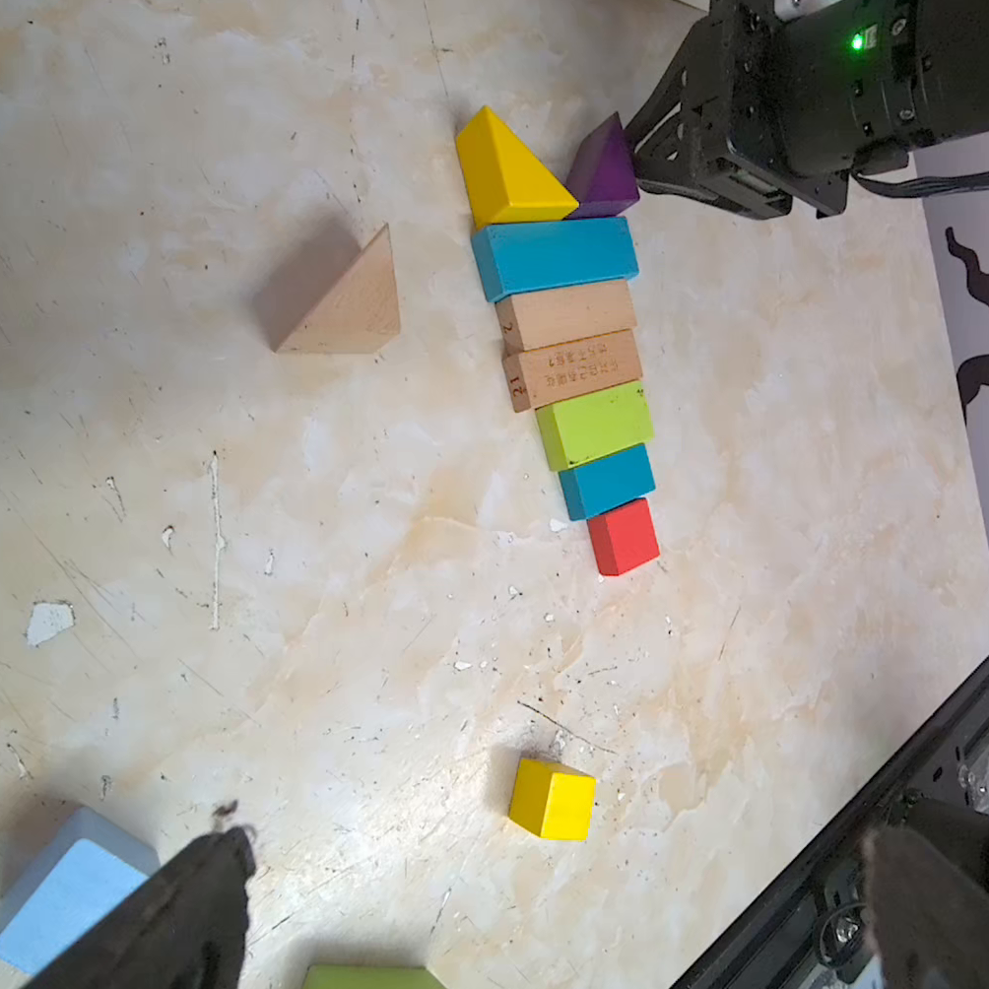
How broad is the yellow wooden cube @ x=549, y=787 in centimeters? 3.4 centimeters
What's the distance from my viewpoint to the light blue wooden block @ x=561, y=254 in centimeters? 31.7 centimeters
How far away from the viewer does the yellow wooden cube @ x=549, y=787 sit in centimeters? 28.0 centimeters
